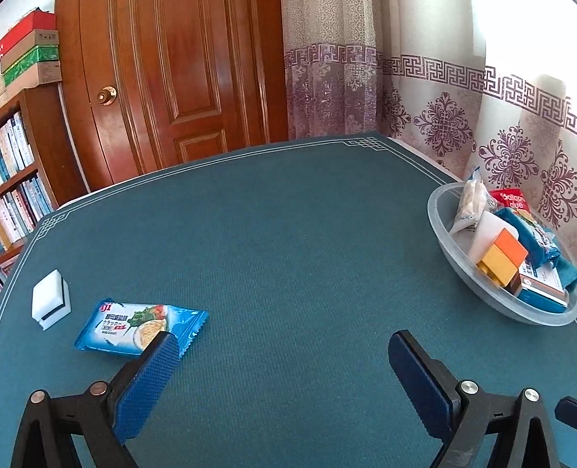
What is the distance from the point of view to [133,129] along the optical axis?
76.1cm

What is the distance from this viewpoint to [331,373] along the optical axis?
0.151 m

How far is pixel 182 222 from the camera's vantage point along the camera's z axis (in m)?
0.294

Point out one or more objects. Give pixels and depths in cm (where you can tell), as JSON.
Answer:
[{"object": "blue cracker packet", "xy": [137, 327], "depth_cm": 15.7}, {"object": "orange-and-yellow block", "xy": [502, 257], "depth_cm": 15.1}, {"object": "small white block", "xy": [51, 299]}, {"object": "green table", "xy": [284, 236], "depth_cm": 26.5}, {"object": "clear plastic bowl", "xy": [446, 249]}]

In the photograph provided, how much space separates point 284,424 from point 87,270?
276 millimetres

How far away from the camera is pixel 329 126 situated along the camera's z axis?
560 millimetres

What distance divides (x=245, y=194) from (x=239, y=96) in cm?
69.1

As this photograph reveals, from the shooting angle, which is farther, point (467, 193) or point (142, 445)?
point (467, 193)

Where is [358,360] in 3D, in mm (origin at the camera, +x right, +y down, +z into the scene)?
(49, 86, 156)

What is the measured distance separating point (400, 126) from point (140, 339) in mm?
589

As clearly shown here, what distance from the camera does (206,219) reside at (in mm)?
297

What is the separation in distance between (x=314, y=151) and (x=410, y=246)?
26.8 centimetres

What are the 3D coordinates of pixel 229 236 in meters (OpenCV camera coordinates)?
(-0.063, 0.002, 0.269)

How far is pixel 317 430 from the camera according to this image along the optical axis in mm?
120

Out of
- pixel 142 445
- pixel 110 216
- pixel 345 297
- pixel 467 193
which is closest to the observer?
pixel 142 445

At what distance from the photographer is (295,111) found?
66.2 centimetres

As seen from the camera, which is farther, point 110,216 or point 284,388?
point 110,216

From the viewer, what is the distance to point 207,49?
27.51 inches
